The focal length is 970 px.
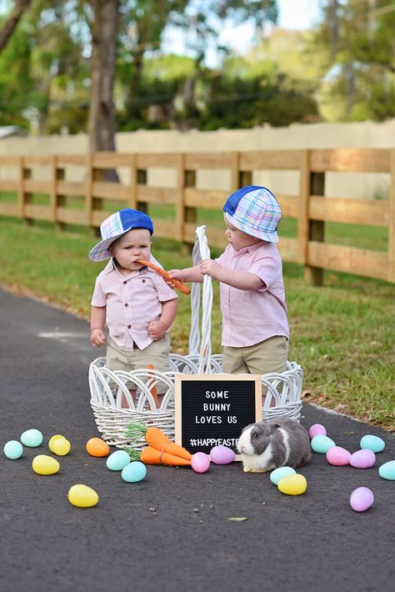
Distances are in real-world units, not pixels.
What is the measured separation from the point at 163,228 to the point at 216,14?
20.6 meters

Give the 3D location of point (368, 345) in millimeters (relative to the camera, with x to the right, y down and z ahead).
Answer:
(1193, 345, 6773)

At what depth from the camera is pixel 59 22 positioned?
1582 inches

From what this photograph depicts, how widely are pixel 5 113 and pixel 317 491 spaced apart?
6879cm

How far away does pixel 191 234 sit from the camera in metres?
12.4

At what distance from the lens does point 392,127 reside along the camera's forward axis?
26.3 m

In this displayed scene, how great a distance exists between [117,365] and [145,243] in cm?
64

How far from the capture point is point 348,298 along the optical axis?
29.2ft

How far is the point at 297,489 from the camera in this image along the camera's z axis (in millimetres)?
3857

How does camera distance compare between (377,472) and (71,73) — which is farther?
(71,73)

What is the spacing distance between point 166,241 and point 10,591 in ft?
40.8

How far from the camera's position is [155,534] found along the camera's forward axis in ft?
11.2

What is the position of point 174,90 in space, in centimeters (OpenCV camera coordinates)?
(-118, -1054, 4991)

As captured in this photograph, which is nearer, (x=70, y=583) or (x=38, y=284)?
(x=70, y=583)

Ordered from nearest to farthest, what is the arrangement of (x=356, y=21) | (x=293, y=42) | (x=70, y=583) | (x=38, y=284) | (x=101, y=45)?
(x=70, y=583)
(x=38, y=284)
(x=101, y=45)
(x=356, y=21)
(x=293, y=42)

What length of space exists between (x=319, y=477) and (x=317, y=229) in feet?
20.3

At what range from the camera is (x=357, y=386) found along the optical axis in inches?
225

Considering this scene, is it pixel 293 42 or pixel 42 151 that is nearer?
pixel 42 151

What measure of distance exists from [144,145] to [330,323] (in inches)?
1197

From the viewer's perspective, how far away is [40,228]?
725 inches

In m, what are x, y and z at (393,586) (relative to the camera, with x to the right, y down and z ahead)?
(0.60, 0.89, 2.98)

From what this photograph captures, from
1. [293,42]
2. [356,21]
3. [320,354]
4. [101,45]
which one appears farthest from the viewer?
[293,42]

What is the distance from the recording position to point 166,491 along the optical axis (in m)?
3.94
